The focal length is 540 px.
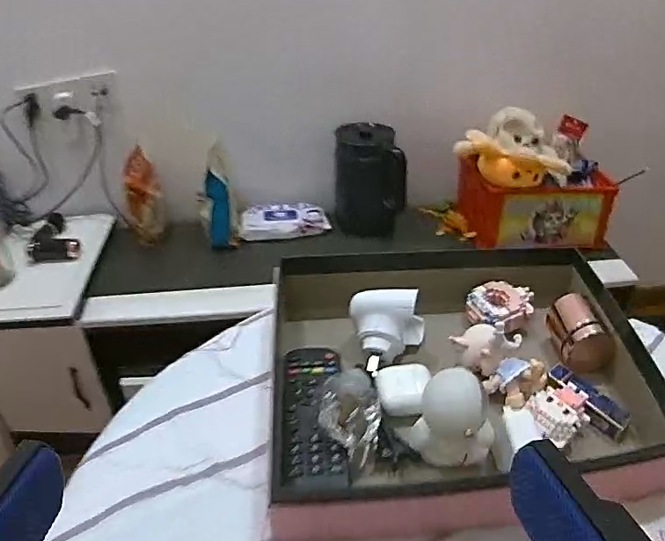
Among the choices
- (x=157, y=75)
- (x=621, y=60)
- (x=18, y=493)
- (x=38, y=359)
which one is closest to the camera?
(x=18, y=493)

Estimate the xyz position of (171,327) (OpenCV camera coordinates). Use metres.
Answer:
(-0.305, 0.108, 0.994)

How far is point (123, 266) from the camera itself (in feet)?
3.629

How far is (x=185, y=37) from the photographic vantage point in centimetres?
104.7

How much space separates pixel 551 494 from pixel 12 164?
4.380 feet

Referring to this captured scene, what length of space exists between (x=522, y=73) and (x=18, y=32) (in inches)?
45.56

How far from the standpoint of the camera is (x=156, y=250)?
1156mm

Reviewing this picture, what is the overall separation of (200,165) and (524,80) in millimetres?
792

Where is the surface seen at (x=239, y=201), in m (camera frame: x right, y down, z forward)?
(-0.218, -0.164, 1.267)

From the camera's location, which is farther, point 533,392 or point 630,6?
point 630,6

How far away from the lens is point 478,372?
0.416 meters

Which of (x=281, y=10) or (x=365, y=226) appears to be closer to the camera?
(x=281, y=10)

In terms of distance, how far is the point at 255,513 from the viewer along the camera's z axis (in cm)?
31.9

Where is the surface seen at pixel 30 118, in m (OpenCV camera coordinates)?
(-0.681, -0.356, 1.066)

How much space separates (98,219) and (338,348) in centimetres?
97.0

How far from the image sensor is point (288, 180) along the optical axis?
49.29 inches

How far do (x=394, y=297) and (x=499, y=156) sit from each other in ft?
2.346

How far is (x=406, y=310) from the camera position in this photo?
40.8 centimetres

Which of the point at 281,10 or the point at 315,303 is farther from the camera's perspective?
the point at 281,10

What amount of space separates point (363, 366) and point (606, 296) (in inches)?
8.49

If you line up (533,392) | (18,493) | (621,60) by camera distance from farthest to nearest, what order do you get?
1. (621,60)
2. (533,392)
3. (18,493)

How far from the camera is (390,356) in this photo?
0.416 meters

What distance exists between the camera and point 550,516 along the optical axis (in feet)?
0.295
